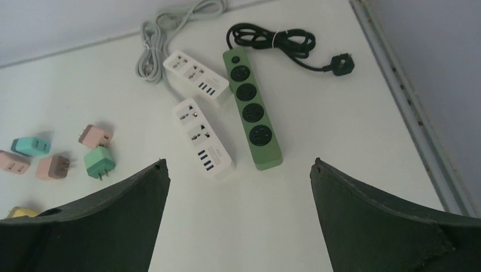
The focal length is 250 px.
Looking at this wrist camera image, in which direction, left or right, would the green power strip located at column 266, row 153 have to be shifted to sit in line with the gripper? left
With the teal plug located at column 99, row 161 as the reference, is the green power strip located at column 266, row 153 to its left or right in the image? right
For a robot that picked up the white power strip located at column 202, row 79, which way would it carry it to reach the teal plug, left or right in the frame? left
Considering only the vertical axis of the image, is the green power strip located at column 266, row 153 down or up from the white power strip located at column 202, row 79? down
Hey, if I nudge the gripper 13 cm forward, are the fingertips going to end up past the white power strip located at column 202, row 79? No.
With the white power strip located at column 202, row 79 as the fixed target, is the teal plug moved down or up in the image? up
